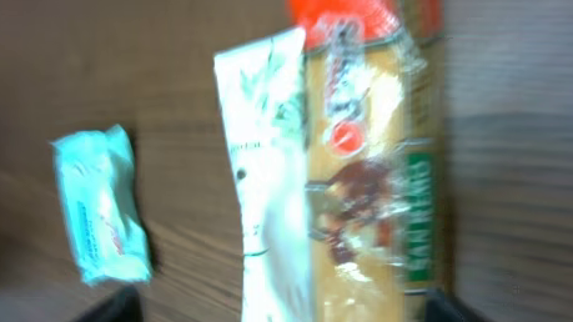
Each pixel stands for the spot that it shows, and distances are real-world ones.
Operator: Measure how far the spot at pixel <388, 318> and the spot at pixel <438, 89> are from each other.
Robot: 12.4 centimeters
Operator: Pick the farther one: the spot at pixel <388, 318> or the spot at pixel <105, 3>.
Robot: The spot at pixel <105, 3>
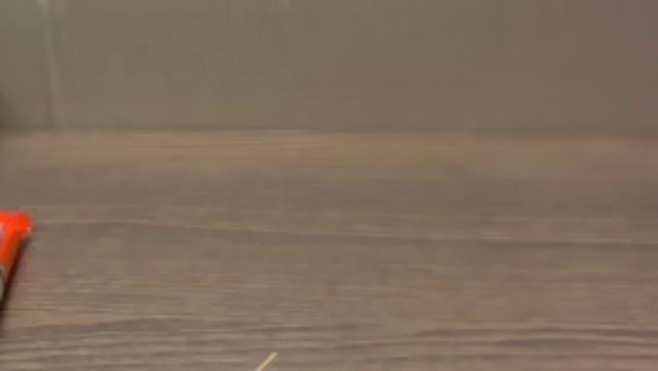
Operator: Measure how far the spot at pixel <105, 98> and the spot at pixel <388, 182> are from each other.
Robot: 24.9 centimeters
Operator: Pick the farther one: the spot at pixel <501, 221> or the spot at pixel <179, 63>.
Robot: The spot at pixel <179, 63>
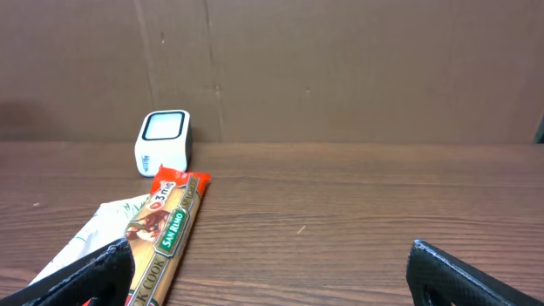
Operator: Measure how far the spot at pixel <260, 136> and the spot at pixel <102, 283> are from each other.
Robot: 58.4 centimeters
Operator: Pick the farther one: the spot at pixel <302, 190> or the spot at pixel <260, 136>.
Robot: The spot at pixel <260, 136>
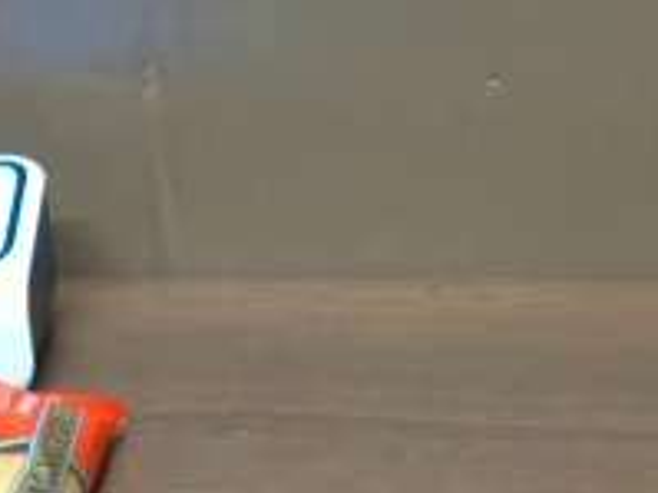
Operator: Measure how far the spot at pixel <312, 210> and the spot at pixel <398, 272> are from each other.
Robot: 6.5 centimeters
